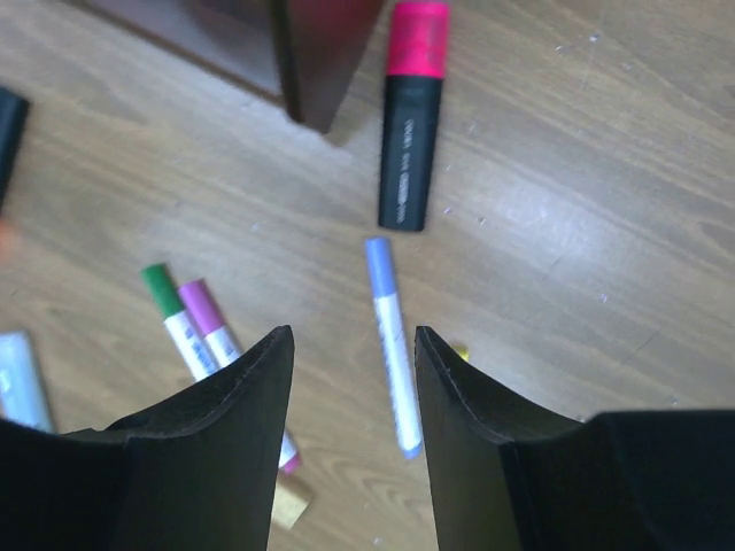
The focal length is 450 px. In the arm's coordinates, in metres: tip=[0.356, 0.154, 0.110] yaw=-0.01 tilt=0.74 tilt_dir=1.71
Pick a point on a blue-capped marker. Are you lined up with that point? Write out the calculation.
Blue-capped marker: at (386, 301)
Spot straight below the gripper: (380, 291)
Error right in the picture ≈ 0.003 m
Error up in the picture ≈ -0.005 m
Picture right, in the arm's axes = (cos(yaw), sin(yaw)) = (cos(-0.01), sin(-0.01)) = (1.000, -0.010)
Picture up, in the arm's axes = (-sin(yaw), cos(yaw)) = (0.010, 1.000)
Move = error right × picture right + error up × picture up = 0.003 × (1.000, -0.010) + (-0.005) × (0.010, 1.000) = (0.003, -0.005) m
Target = tip + move = (0.356, 0.154) + (0.003, -0.005) = (0.359, 0.149) m
Length of the move = √(0.003² + (-0.005)²) = 0.006 m
Lined up (within 0.02 m)? 0.006 < 0.02, so yes
